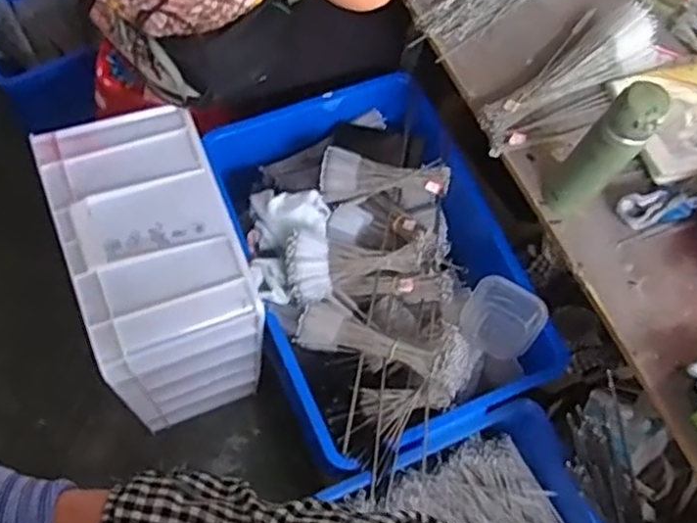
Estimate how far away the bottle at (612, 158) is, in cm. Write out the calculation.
Edges: (662, 86), (548, 217)
Actual size ≈ 22.3 cm
Apparent size = √((662 − 548)² + (217 − 86)²) = 174 px
Focal length ≈ 670 px
Distance from the camera = focal length × actual size / apparent size = 670 × 22.3 / 174 = 85.9 cm
